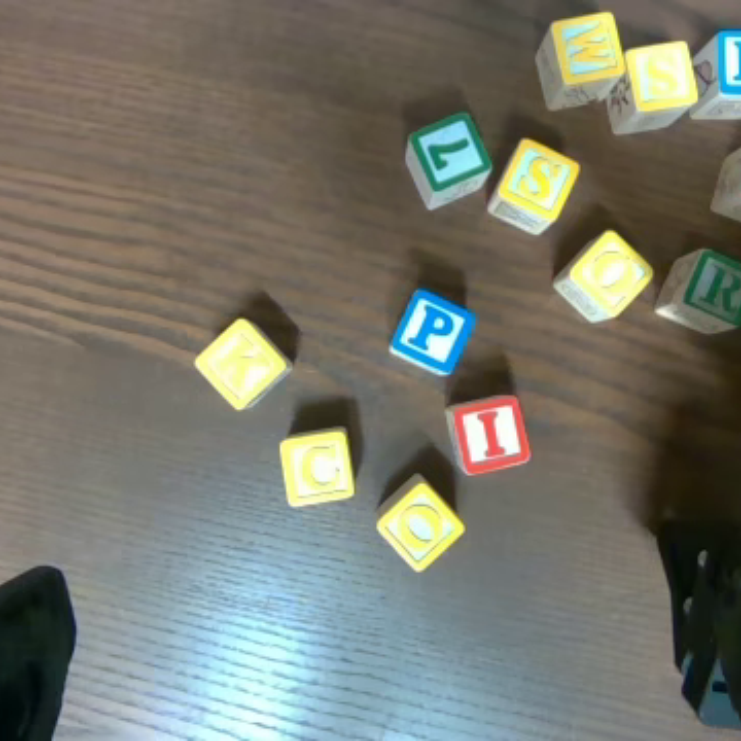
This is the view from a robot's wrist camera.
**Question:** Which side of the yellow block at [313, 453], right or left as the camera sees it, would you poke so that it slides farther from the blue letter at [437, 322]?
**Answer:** Right.

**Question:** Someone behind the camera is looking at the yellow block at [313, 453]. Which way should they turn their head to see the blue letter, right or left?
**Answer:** Right.

